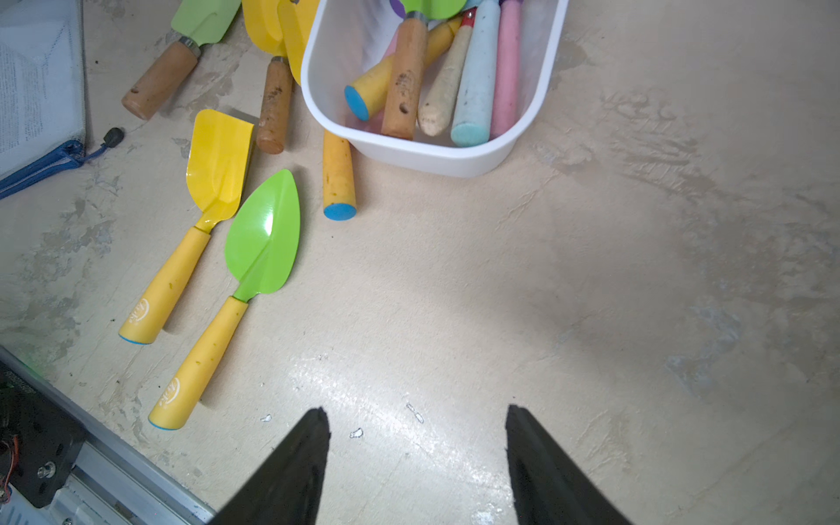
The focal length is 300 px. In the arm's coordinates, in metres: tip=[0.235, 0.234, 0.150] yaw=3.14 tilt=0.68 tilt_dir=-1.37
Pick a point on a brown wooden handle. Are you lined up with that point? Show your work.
Brown wooden handle: at (404, 69)
Going straight down, the gripper lands at: (445, 367)
Offset right in the image ≈ -0.022 m
Offset up in the image ≈ 0.202 m
Image right, in the arm's axes = (cos(yaw), sin(yaw)) = (cos(3.14), sin(3.14)) = (-1.000, 0.002)
Image up, in the arm's axes = (-sin(yaw), cos(yaw)) = (-0.002, -1.000)
Move = offset right · image right + offset up · image up = -0.022 · (-1.000, 0.002) + 0.202 · (-0.002, -1.000) = (0.022, -0.202) m
New position = tip + move = (0.235, 0.234) + (0.022, -0.202) = (0.257, 0.032) m
Length of the move = √(0.022² + (-0.202)²) = 0.203 m
Lined up (within 0.02 m)? 0.203 ≥ 0.02, so no
